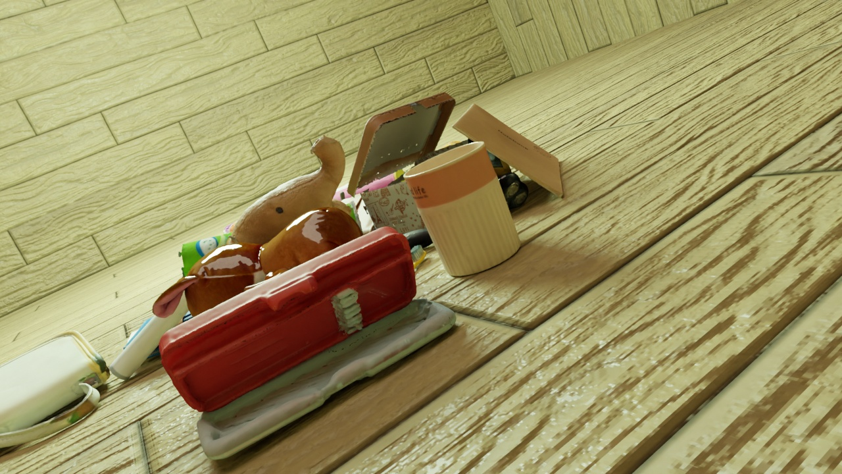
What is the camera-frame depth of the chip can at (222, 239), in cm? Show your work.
Edge pixels: (180, 258), (355, 203)
Actual size parallel to the image plane ≈ 24.4 cm
Apparent size = √((355 − 180)² + (258 − 203)²) = 183 px
Focal length ≈ 600 px
Depth = focal length × actual size / apparent size = 600 × 24.4 / 183 = 80.0 cm
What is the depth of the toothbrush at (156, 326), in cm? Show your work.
Edge pixels: (212, 237), (125, 379)
Actual size parallel to the image plane ≈ 19.5 cm
Apparent size = √((212 − 125)² + (379 − 237)²) = 167 px
Depth = focal length × actual size / apparent size = 600 × 19.5 / 167 = 70.1 cm
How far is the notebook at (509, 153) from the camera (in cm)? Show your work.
Edge pixels: (458, 120), (563, 190)
Actual size parallel to the image plane ≈ 16.1 cm
Apparent size = √((563 − 458)² + (190 − 120)²) = 126 px
Depth = focal length × actual size / apparent size = 600 × 16.1 / 126 = 76.7 cm
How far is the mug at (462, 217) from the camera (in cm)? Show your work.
Edge pixels: (441, 153), (488, 268)
Actual size parallel to the image plane ≈ 12.2 cm
Apparent size = √((488 − 441)² + (268 − 153)²) = 124 px
Depth = focal length × actual size / apparent size = 600 × 12.2 / 124 = 59.0 cm
